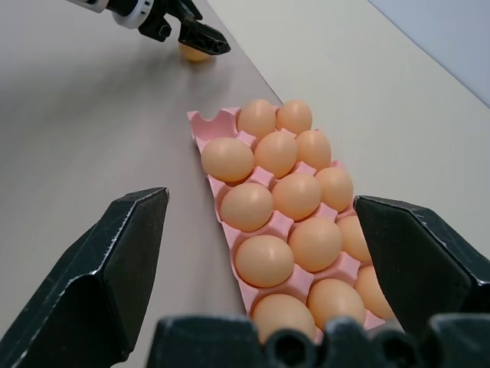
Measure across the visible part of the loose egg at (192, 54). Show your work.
Physical size ≈ 3.2 cm
Endpoints: (180, 50), (205, 60)
Size in pixels = √((205 - 180)² + (60 - 50)²) = 27 px
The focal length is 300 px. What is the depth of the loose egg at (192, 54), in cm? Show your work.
Depth = focal length × physical size / size in pixels = 300 × 3.2 / 27 = 35.6 cm
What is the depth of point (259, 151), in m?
0.273
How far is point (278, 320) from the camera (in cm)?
19.0
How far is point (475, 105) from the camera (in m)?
0.506
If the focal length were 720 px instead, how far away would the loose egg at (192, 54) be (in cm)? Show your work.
Depth = focal length × physical size / size in pixels = 720 × 3.2 / 27 = 85.3 cm
